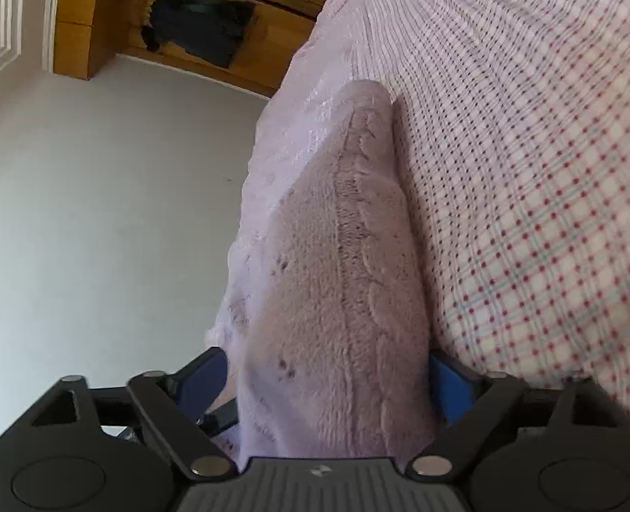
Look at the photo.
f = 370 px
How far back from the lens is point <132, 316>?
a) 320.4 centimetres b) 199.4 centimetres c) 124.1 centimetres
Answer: b
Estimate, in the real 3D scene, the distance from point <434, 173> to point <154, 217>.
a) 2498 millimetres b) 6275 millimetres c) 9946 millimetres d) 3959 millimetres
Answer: a
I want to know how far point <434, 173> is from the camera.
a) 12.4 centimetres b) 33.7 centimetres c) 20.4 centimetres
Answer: c
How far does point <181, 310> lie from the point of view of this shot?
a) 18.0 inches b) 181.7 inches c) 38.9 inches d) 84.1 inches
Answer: d
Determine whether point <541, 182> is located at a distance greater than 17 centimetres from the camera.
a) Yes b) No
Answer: b
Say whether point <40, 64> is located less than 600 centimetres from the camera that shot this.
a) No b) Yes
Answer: b
